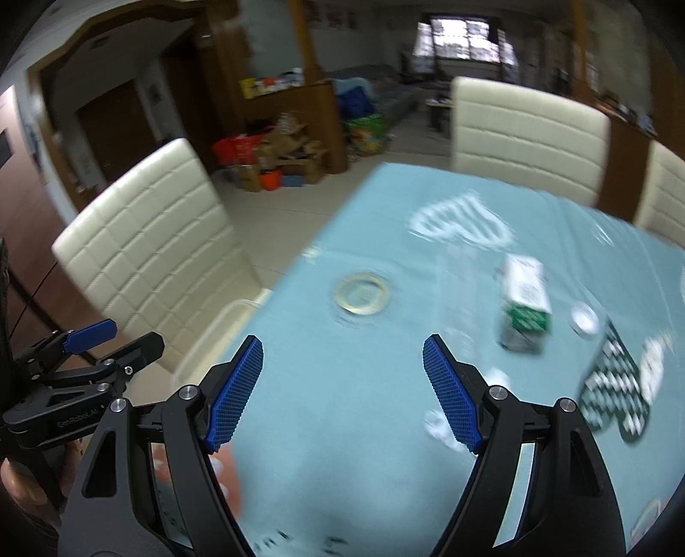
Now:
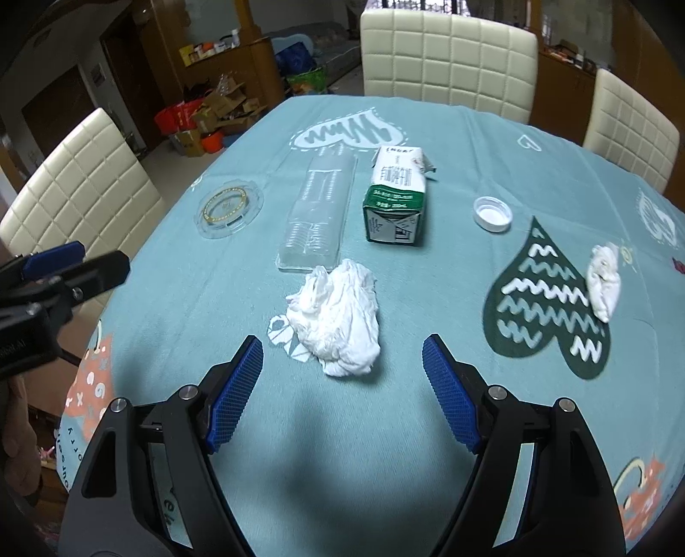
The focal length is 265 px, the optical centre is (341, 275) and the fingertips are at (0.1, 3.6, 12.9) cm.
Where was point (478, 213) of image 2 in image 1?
[575, 320]
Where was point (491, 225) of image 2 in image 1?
[585, 333]
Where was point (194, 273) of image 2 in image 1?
[337, 363]
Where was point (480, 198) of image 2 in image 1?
[576, 305]
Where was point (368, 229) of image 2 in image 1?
[502, 337]
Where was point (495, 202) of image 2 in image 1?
[586, 309]
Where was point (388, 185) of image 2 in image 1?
[526, 304]
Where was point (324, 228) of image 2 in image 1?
[471, 336]
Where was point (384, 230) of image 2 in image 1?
[516, 341]
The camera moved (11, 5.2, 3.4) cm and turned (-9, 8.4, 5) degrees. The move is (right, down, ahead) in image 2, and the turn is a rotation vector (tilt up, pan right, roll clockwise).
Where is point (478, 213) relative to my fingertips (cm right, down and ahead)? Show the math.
Match in image 1: (575, 320)
Lens distortion: too large to triangulate
Depth by eye ~ 22.3 cm
Right of the camera ~ 13.0 cm
Down from the camera ~ -5.9 cm
Offset = (right, down, depth) - fingertips = (13.0, -5.9, 22.3) - (0.1, 3.6, 12.9) = (12.9, -9.5, 9.4) cm
Between the fingers? no
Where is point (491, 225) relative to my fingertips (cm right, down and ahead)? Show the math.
Match in image 1: (585, 333)
Lens distortion: too large to triangulate
Depth by eye ~ 21.1 cm
Right of the camera ~ 13.6 cm
Down from the camera ~ -4.5 cm
Offset = (right, down, depth) - fingertips = (13.6, -4.5, 21.1) - (0.1, 3.6, 12.9) = (13.5, -8.1, 8.2) cm
Between the fingers? no
